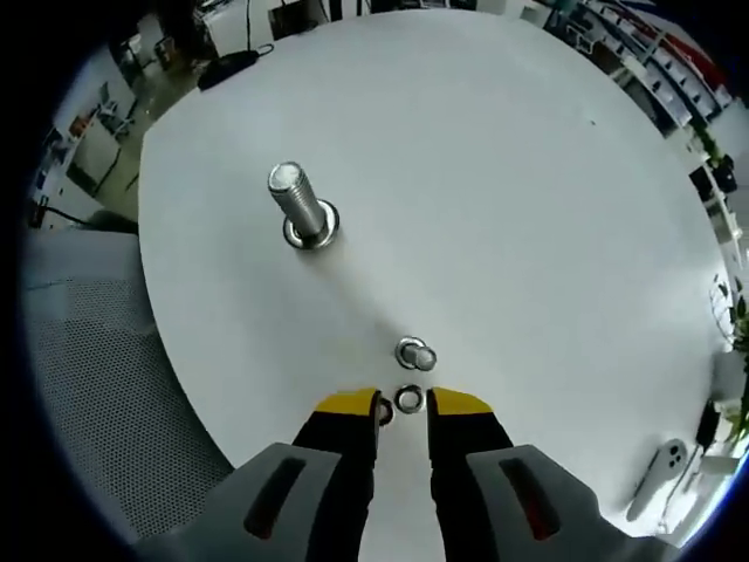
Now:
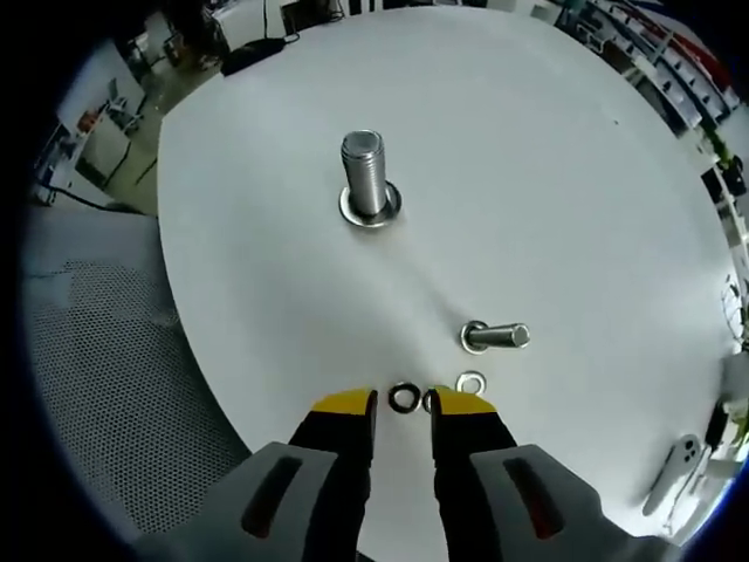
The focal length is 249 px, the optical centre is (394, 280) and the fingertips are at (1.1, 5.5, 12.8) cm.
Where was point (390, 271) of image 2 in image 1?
[335, 288]
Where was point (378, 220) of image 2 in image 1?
[319, 241]
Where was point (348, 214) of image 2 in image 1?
[291, 237]
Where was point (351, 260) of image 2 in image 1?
[298, 280]
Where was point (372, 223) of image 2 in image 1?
[313, 244]
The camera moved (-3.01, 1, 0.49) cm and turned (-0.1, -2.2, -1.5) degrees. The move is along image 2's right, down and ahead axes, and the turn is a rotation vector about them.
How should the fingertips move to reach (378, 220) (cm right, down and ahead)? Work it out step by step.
In image 1: (319, 241)
Lens distortion: small
Corrected for the turn = (319, 241) rotated by (0.1, 2.2, 1.5) degrees = (330, 239)
Parallax in x = 330 - 378 = -48 px
Pixels from centre = 330 - 394 = -64 px
Depth = (focal length * move right - pixels from centre * move ahead) / parallax = (249 * (-3.01) - (-64) * 0.49) / (-48) = (-749.49 - (-31.36)) / (-48) = -718.13 / (-48) = 15.0 cm
Right of the camera = (x - centre x) * depth / focal length = (378 - 394) * 15.0 / 249 = -1.0 cm
Down from the camera = (y - centre y) * depth / focal length = (220 - 280) * 15.0 / 249 = -3.6 cm
Offset = (right, down, depth) - fingertips = (-1.0, -3.6, 15.0) - (1.1, 5.5, 12.8) = (-2.1, -9.1, 2.2) cm
Would the fingertips close on that exact spot? no
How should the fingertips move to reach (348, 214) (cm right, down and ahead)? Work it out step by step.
In image 1: (291, 237)
Lens distortion: too large to triangulate
Depth ~ 14.2 cm
Right of the camera ~ -2.7 cm
Down from the camera ~ -3.9 cm
Offset = (right, down, depth) - fingertips = (-2.7, -3.9, 14.2) - (1.1, 5.5, 12.8) = (-3.8, -9.4, 1.4) cm
Would the fingertips close on that exact spot? no
